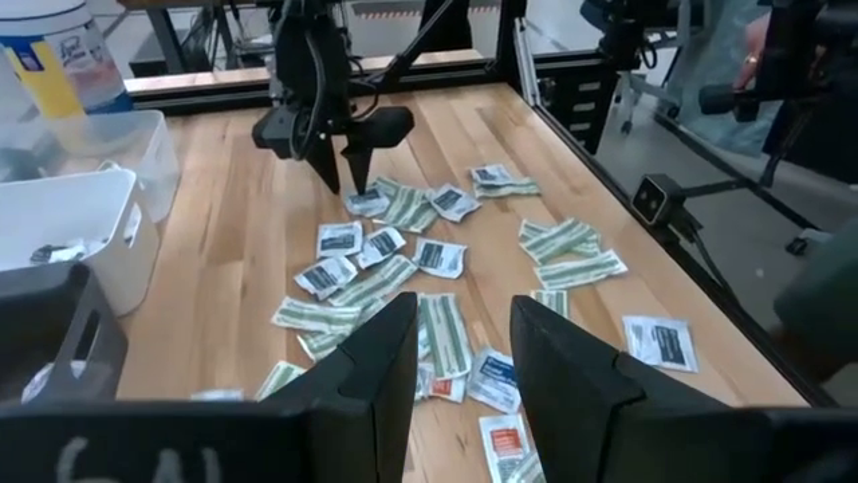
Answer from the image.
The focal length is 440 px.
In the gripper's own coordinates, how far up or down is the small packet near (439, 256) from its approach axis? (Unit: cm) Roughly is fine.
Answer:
The TCP, moving up or down in the gripper frame to center on the small packet near (439, 256), needs to go 11 centimetres down.
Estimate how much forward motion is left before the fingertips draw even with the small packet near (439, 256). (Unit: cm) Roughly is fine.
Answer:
33 centimetres in the pointing direction.
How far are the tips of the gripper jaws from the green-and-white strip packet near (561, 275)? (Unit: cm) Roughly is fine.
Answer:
Around 36 centimetres to the green-and-white strip packet near (561, 275).
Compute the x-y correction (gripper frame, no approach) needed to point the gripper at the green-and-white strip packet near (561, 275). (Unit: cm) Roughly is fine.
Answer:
To line the gripper up with the green-and-white strip packet near (561, 275) in its own frame, it should move 12 centimetres to the right and 13 centimetres down.
